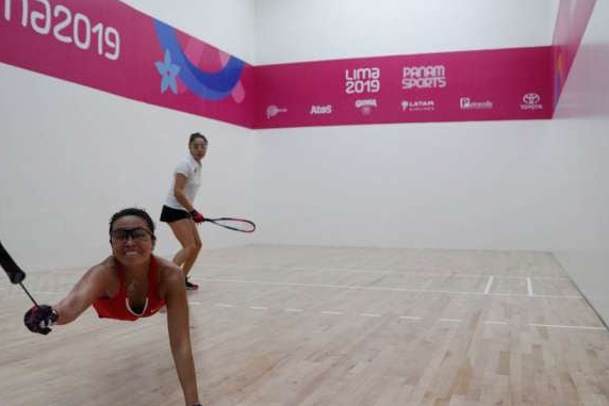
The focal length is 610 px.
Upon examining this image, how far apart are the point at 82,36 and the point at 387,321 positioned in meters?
3.44

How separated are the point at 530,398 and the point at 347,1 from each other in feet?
21.3

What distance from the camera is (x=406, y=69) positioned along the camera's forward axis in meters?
7.11

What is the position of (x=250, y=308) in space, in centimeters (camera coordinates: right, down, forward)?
(-27, 52, 299)

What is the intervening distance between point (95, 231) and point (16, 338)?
8.55ft

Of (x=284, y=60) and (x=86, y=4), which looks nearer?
(x=86, y=4)

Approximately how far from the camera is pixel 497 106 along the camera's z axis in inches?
268

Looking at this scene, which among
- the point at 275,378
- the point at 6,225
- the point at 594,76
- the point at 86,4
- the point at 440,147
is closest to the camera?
the point at 275,378

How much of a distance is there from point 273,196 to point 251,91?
1359mm

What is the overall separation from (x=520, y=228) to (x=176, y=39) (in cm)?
419

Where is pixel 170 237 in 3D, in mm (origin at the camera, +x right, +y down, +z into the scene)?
(-1274, 325, 5773)

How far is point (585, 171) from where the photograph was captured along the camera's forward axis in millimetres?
3325

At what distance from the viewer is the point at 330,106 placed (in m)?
7.38

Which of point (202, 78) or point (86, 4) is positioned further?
point (202, 78)

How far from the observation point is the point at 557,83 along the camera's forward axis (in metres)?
5.64

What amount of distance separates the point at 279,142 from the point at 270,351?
5.64 metres

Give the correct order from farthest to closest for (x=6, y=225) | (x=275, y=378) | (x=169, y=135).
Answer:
(x=169, y=135) > (x=6, y=225) > (x=275, y=378)

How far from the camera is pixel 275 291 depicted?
3570mm

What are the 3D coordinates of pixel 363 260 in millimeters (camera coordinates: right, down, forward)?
(544, 530, 5572)

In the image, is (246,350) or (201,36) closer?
(246,350)

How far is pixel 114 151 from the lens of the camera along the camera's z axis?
16.7 feet

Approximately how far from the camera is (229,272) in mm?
4539

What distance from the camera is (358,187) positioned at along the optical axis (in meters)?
7.28
